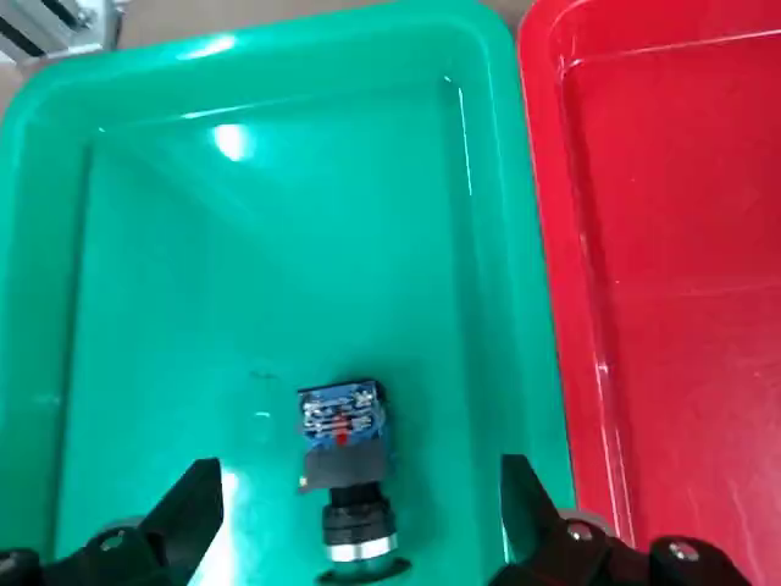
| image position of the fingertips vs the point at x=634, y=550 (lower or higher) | Higher. |
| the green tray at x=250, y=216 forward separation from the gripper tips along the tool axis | 0.100 meters. |
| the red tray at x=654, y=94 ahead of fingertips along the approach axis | 0.088 meters. |
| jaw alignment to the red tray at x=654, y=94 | 0.135 meters to the right and 0.142 meters up. |
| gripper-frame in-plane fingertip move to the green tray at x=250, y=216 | 0.065 meters to the left and 0.084 meters up. |
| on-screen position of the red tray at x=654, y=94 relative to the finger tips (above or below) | Above. |
